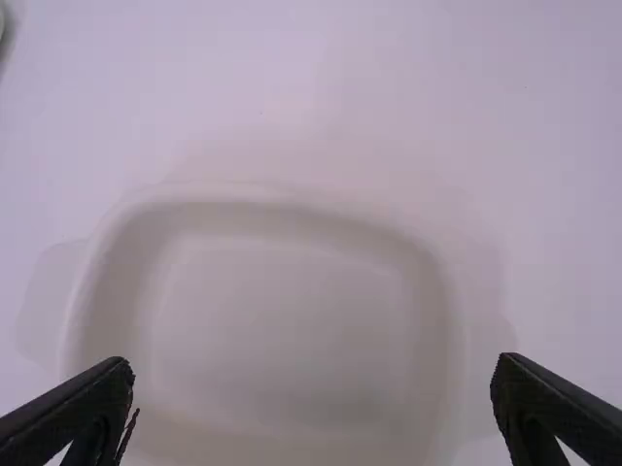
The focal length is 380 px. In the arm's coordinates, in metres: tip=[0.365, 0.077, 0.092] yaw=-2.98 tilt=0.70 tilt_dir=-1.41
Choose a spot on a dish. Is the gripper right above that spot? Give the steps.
Dish: pixel (283, 208)
Where the gripper would land: (315, 352)
Gap right in the image ≈ -0.016 m
Gap up in the image ≈ 0.075 m
Image right, in the arm's axes = (cos(yaw), sin(yaw)) = (cos(-2.98), sin(-2.98)) = (-0.987, -0.161)
Image up, in the arm's axes = (-sin(yaw), cos(yaw)) = (0.161, -0.987)
Move = gap right * image right + gap up * image up = -0.016 * (-0.987, -0.161) + 0.075 * (0.161, -0.987) = (0.028, -0.071) m
Goal = tip + move = (0.365, 0.077) + (0.028, -0.071) = (0.393, 0.006) m
Length of the move = sqrt(0.028^2 + (-0.071)^2) = 0.076 m
Lined up (within 0.02 m)? 0.076 >= 0.02, so no
